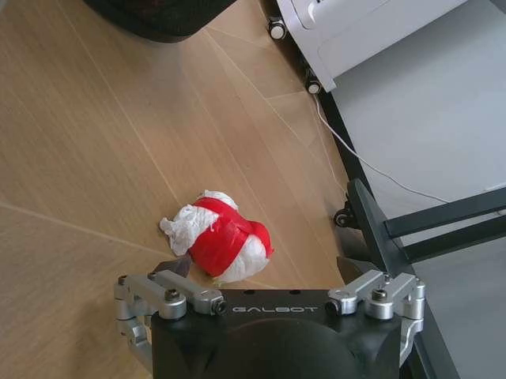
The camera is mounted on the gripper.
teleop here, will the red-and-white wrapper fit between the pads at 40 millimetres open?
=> No.
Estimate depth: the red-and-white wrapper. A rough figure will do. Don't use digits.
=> Two hundred twenty-eight millimetres.
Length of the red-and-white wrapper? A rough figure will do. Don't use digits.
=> Seventy-seven millimetres.
